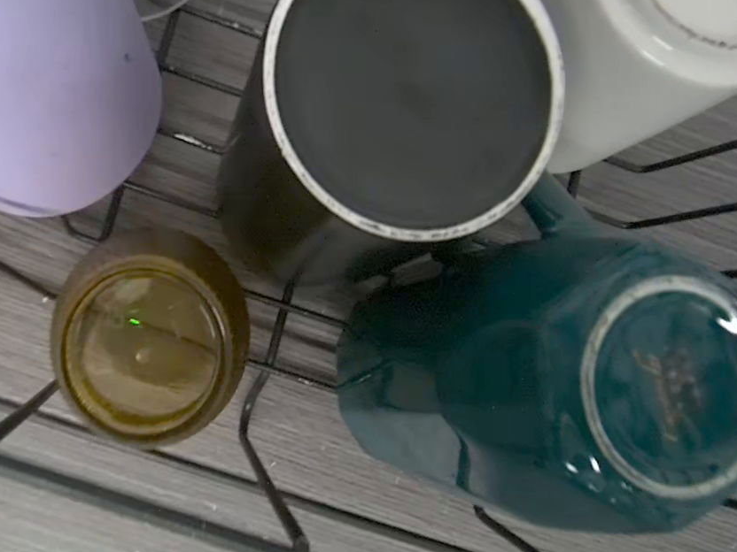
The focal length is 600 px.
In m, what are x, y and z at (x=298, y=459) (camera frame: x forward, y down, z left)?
(0.263, 0.077, 0.032)

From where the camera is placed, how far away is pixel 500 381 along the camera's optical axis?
15.8 centimetres

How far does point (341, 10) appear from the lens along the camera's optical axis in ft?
0.535

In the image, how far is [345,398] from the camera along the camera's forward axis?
24.1cm

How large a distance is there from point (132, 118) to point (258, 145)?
0.056 metres

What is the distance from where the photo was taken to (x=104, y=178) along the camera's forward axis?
7.61 inches

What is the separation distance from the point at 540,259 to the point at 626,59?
0.263ft

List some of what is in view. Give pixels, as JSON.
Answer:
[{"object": "amber glass", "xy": [150, 341]}]

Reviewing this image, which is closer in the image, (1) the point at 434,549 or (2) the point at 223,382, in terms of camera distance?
(2) the point at 223,382

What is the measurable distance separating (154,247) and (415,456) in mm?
104

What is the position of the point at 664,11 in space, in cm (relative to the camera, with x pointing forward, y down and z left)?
(21.5, -7.1, -8.0)

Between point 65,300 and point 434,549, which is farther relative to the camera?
point 434,549

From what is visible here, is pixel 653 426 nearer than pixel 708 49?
Yes

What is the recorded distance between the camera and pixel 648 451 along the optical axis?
0.156 metres

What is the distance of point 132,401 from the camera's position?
0.151 meters

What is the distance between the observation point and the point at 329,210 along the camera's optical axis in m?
0.154

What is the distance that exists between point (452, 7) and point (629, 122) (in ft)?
0.322

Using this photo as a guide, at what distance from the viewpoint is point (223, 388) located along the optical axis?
16.0 cm
